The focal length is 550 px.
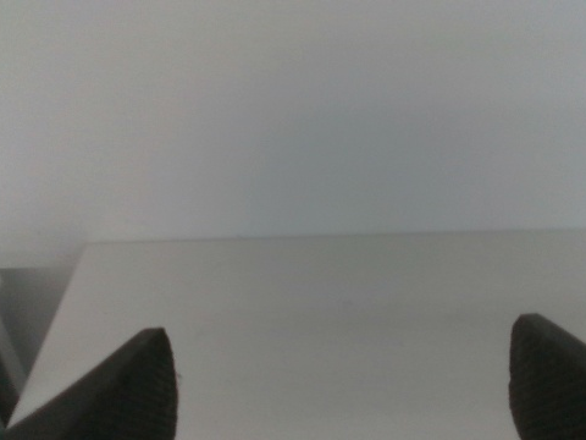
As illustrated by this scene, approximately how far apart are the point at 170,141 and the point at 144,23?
0.12 meters

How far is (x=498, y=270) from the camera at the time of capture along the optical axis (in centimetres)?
64.1

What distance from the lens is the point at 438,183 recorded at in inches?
25.60

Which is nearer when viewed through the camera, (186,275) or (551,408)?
(551,408)

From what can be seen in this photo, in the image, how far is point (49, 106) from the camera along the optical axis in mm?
602

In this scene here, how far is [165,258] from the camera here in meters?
0.67

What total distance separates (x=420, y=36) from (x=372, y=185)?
175mm

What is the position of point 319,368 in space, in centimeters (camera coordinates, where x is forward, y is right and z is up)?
(52.1, 2.5, -14.0)

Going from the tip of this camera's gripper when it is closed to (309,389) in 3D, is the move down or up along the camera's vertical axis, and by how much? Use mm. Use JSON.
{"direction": "down", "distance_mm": 122}

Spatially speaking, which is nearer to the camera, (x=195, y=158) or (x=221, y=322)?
(x=221, y=322)

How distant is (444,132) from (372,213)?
0.422 ft

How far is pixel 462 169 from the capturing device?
2.103 feet

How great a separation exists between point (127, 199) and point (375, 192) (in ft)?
0.95

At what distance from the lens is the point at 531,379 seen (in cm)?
10.5

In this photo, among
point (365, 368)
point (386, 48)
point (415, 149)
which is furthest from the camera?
point (415, 149)

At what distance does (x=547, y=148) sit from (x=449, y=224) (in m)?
0.14

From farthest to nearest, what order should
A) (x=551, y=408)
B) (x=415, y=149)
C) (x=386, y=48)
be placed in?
(x=415, y=149)
(x=386, y=48)
(x=551, y=408)

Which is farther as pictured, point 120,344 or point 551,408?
point 120,344

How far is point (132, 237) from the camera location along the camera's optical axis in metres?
0.69

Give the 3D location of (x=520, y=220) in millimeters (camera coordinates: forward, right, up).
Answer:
(681, 286, -1)

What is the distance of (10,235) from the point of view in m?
0.69

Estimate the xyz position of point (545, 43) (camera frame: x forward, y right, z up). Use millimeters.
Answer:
(565, 263, 184)

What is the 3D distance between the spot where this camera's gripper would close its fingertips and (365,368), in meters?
0.42

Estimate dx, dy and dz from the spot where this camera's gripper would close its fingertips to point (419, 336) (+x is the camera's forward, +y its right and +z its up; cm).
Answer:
(43.5, 11.6, -8.7)

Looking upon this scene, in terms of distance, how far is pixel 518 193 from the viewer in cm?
65.9

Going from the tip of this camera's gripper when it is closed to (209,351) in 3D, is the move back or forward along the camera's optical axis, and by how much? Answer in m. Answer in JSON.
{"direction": "forward", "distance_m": 0.422}
